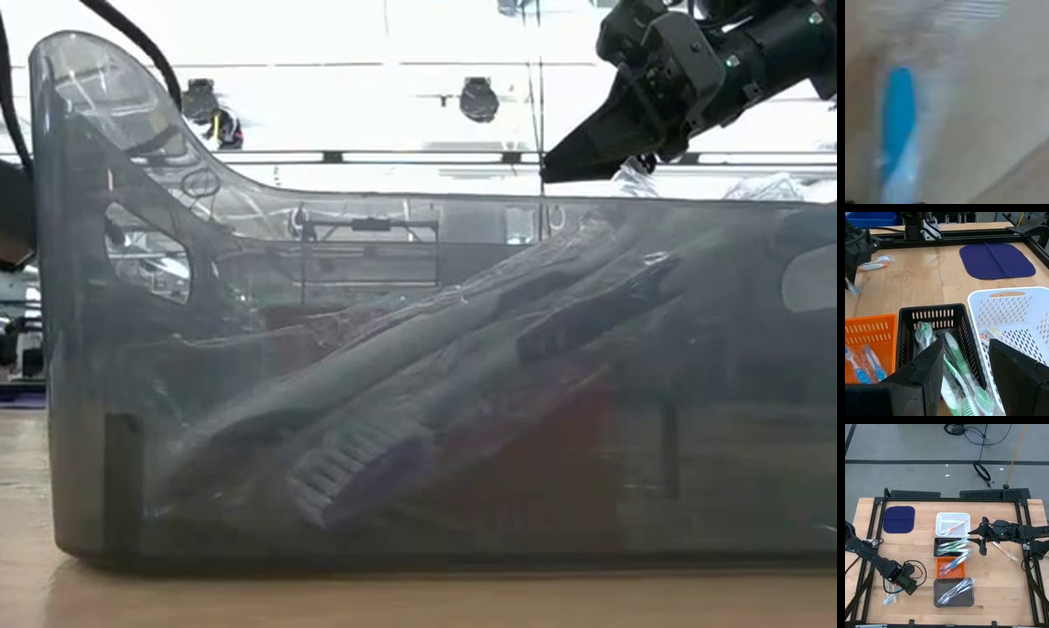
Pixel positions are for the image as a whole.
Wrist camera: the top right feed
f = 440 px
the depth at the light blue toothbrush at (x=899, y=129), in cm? 9.0
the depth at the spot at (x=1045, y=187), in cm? 11.0
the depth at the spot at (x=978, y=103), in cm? 9.7
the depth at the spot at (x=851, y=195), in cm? 9.3
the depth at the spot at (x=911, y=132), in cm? 9.1
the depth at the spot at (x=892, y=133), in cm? 9.0
